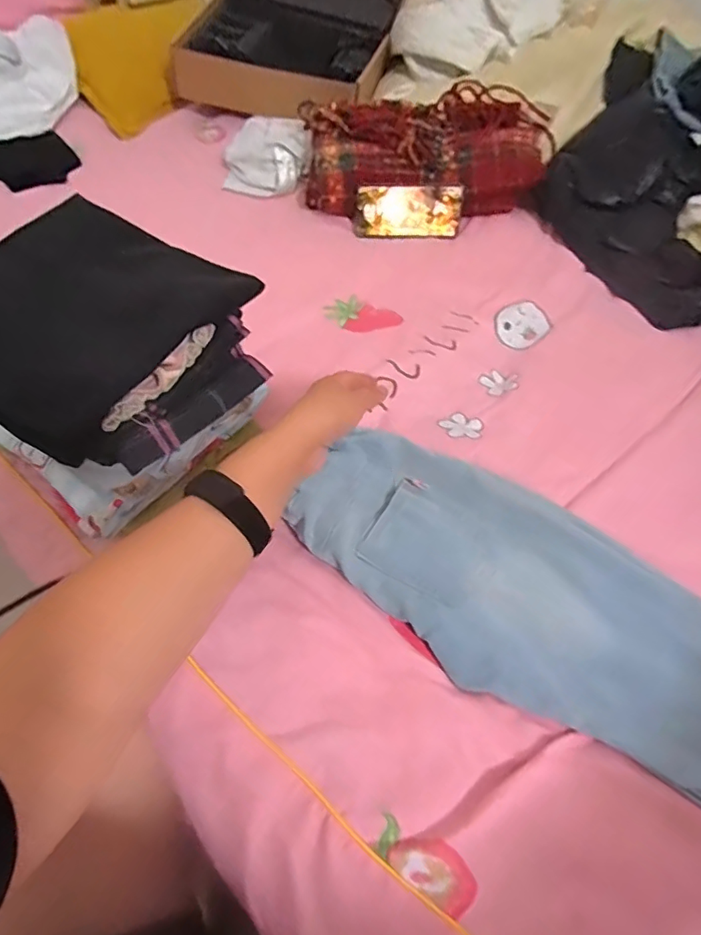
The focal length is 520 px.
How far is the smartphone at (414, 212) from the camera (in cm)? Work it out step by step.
Edges: (354, 212), (461, 211)
Real span across the line of sight ~ 16.6 cm
Span in pixels = sqrt((461 - 354)**2 + (212 - 211)**2) = 107 px
Depth = focal length * real span / span in pixels = 520 * 16.6 / 107 = 80.7 cm
